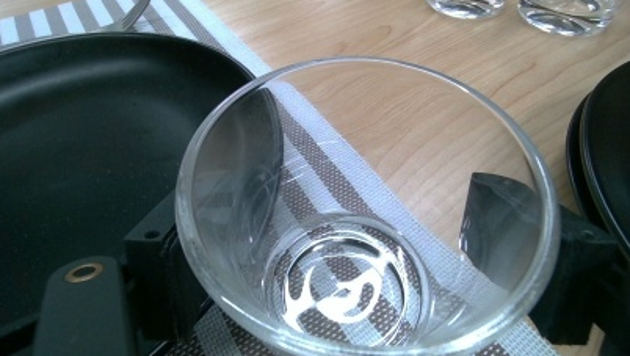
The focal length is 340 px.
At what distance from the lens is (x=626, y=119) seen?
14.8cm

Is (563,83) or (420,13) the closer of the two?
(563,83)

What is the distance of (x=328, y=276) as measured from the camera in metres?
0.13

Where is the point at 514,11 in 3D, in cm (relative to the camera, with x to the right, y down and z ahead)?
(16.1, -13.4, 26.9)

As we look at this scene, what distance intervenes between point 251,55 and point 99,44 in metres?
0.09

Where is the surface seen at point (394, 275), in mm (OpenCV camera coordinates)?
(31, 38, 132)

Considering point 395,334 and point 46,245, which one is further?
point 46,245

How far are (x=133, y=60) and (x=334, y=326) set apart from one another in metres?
0.19

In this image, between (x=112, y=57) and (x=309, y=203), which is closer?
(x=309, y=203)

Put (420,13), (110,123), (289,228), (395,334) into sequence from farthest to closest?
(420,13), (110,123), (289,228), (395,334)

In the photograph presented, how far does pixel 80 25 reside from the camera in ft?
0.89

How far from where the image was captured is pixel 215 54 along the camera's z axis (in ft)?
0.63

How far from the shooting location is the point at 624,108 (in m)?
0.15

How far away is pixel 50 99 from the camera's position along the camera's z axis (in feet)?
0.65

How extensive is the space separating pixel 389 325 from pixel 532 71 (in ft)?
0.65

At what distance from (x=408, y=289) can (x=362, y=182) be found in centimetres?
5.4

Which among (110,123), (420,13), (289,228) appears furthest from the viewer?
(420,13)

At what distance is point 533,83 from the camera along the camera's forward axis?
0.21 meters

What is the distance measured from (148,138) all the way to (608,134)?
21.6 cm

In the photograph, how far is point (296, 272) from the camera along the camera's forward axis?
0.13 m

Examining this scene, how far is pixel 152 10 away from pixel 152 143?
171 millimetres

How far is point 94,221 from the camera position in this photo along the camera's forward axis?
0.500 feet

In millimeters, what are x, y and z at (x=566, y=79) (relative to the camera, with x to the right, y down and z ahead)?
(163, -64, 217)
